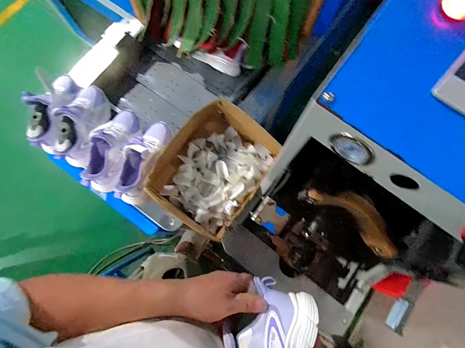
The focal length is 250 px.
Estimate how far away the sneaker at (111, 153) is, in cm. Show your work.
Edges: (129, 109), (91, 188)
Physical size parallel to the image plane ≈ 23.6 cm
Apparent size = √((129 − 91)² + (188 − 109)²) = 88 px
Depth = focal length × physical size ÷ apparent size = 250 × 23.6 ÷ 88 = 67.0 cm
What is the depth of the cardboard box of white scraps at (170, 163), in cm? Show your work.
Edges: (251, 117), (176, 218)
Physical size parallel to the image plane ≈ 34.4 cm
Apparent size = √((251 − 176)² + (218 − 117)²) = 126 px
Depth = focal length × physical size ÷ apparent size = 250 × 34.4 ÷ 126 = 68.3 cm
